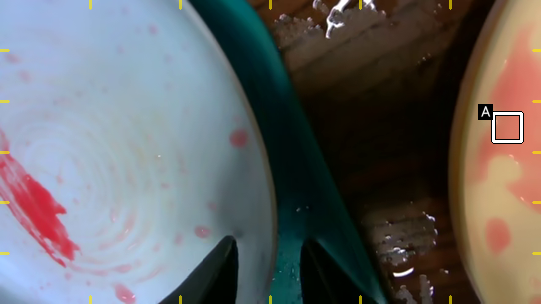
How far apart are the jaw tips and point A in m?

0.081

